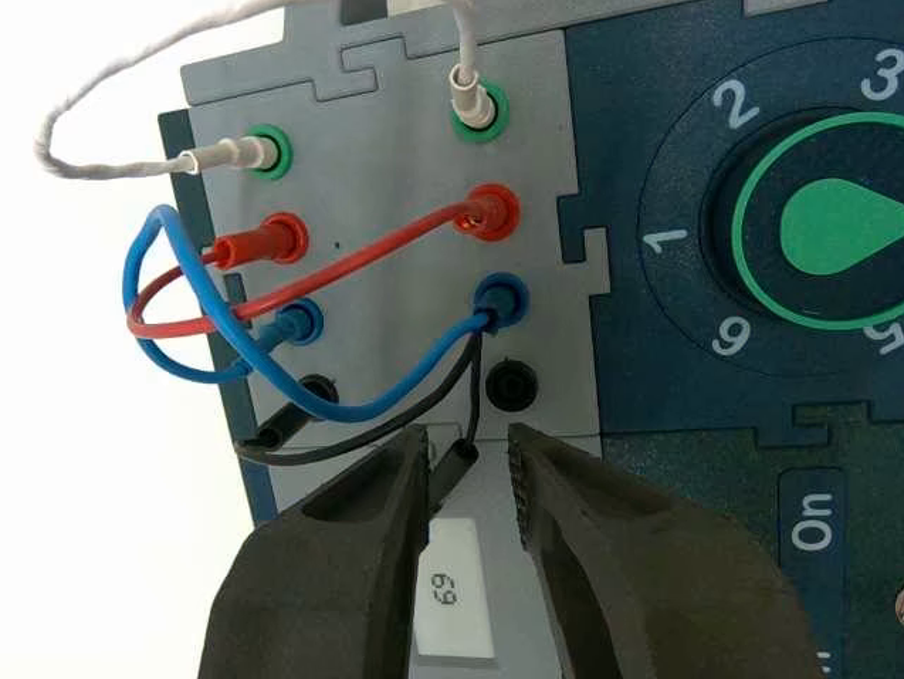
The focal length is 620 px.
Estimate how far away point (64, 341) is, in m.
0.300
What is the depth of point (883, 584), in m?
0.153
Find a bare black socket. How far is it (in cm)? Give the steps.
Location: (511, 385)
Opposite edges: (486, 385), (538, 385)
Size in pixels = 538 - 486 = 52 px
Actual size ~ 1.4 cm
Depth = focal length * actual size / size in pixels = 620 * 1.4 / 52 = 16.7 cm
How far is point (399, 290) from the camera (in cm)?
16.3
